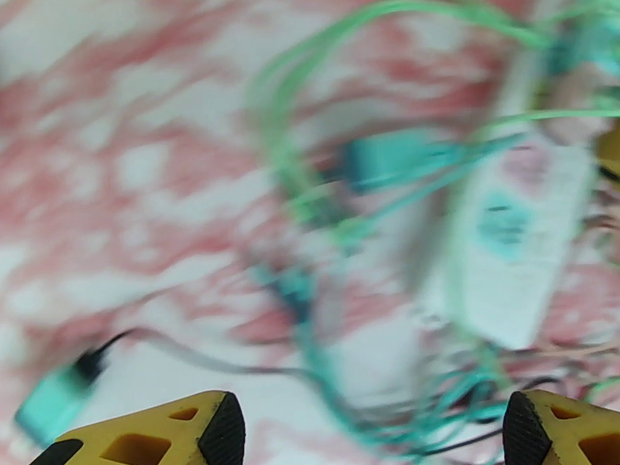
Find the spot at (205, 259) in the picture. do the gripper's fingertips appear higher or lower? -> lower
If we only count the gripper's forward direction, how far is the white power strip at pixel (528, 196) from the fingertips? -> roughly 0.176 m
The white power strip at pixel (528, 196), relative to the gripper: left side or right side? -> right
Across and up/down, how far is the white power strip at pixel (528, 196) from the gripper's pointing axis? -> right by 0.107 m and down by 0.052 m
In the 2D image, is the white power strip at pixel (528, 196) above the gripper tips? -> yes
